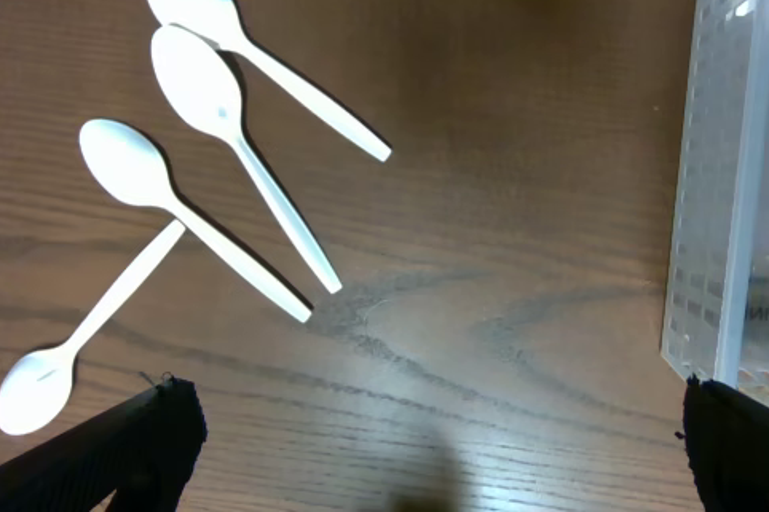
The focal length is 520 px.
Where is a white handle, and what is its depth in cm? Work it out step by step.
Location: (139, 270)
Opposite edges: (67, 349), (181, 223)
Size in the image = sqrt((181 - 67)^2 + (349 - 223)^2) = 170 px
Actual size: about 10.1 cm
Distance = focal length * actual size / size in the image = 520 * 10.1 / 170 = 30.9 cm
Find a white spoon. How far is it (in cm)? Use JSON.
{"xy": [125, 161], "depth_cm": 28.9}
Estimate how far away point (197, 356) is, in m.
0.30
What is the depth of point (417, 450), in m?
0.30
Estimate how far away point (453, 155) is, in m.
0.29
